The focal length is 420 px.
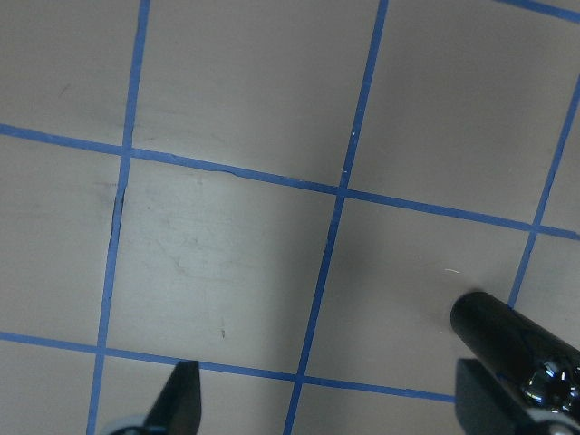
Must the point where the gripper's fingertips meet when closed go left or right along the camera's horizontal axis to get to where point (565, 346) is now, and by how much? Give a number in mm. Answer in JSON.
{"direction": "right", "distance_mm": 236}

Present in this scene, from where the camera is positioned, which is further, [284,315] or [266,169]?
[284,315]

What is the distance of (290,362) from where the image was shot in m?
0.516

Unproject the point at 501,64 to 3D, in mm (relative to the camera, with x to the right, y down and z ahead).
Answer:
(229, -168, 462)

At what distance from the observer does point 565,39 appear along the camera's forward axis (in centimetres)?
46.1

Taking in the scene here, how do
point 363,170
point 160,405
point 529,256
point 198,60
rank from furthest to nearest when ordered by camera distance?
point 529,256, point 363,170, point 198,60, point 160,405

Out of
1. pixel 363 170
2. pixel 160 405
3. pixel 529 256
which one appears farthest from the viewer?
pixel 529 256

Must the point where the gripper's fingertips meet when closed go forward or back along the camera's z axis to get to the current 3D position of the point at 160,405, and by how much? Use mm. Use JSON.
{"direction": "back", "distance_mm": 45}

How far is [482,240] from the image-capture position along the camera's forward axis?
50.2 cm

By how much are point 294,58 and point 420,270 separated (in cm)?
28.4

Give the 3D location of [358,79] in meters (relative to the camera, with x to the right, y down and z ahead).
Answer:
(0.070, -0.149, 0.455)

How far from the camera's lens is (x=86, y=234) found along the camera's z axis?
46.6cm

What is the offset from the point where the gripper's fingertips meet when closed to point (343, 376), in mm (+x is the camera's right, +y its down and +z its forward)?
(50, 142, 364)

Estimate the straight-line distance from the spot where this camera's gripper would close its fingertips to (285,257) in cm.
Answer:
32.9

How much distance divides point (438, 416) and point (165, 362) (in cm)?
35.6

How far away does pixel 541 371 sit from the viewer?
0.365 metres

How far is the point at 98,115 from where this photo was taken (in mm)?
443

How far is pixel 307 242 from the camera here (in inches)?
19.17

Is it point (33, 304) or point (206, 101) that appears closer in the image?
point (206, 101)

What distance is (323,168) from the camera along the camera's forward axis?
47.1cm

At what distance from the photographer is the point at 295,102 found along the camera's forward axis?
45.5 cm

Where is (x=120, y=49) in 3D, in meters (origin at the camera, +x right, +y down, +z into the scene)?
(-0.179, -0.173, 0.431)

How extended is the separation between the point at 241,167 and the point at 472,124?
265 mm

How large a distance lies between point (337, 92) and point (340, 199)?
0.118 metres

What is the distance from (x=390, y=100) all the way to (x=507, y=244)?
22.7 cm

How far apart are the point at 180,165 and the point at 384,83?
24.0 centimetres
